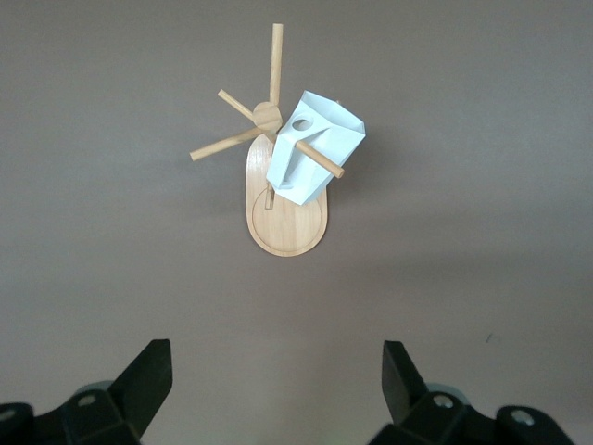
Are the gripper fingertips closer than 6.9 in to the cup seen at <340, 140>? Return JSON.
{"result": false}
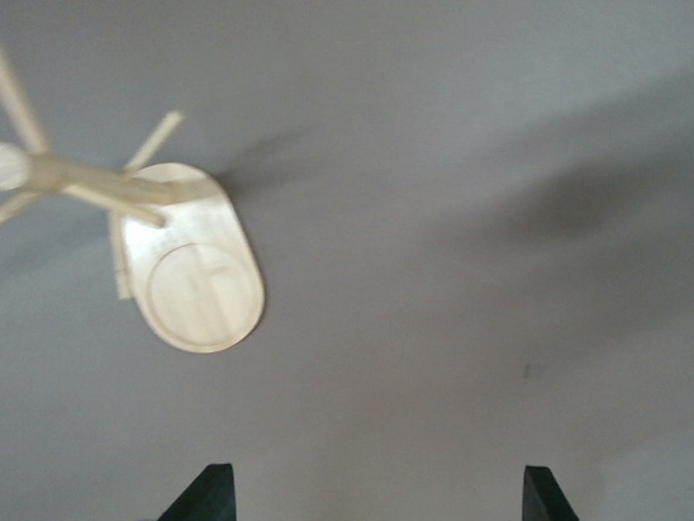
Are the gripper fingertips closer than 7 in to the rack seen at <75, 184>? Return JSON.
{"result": false}
